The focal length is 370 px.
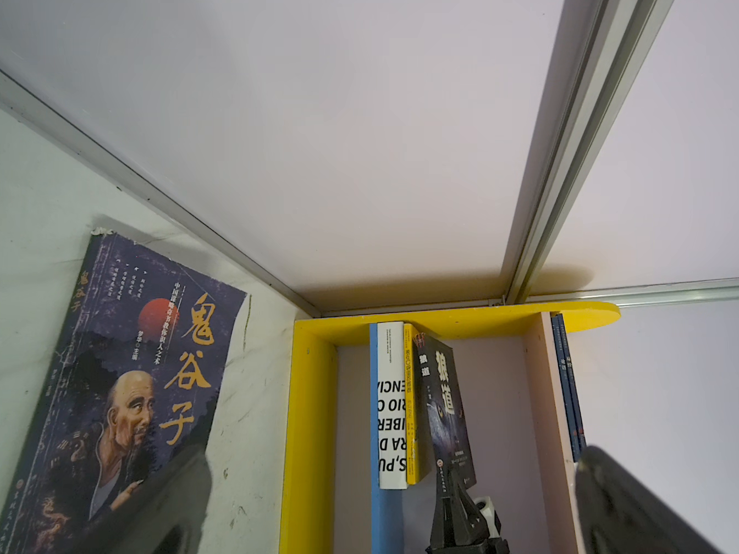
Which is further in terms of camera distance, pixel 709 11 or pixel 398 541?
pixel 398 541

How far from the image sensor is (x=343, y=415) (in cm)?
78.5

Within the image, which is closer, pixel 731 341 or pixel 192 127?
pixel 192 127

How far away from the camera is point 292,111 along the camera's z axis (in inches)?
11.62

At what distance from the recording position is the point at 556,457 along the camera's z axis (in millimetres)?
531

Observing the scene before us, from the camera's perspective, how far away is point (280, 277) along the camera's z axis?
2.075 feet

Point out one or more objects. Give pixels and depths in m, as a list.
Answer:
- wolf-cover book (444, 406): 0.584 m
- yellow book (410, 406): 0.555 m

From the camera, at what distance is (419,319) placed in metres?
0.604

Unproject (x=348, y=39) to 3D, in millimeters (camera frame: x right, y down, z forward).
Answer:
(-13, -145, 236)

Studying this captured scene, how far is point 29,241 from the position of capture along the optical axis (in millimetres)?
259

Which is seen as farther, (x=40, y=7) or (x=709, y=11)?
(x=40, y=7)

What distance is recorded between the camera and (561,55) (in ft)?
0.782

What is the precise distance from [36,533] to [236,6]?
319 millimetres

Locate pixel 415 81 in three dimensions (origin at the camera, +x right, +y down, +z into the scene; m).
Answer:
(0.034, -0.134, 0.263)

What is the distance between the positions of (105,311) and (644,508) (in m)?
0.339

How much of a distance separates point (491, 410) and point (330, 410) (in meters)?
0.315

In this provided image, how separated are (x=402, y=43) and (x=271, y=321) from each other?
42.1cm

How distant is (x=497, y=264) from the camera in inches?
23.07
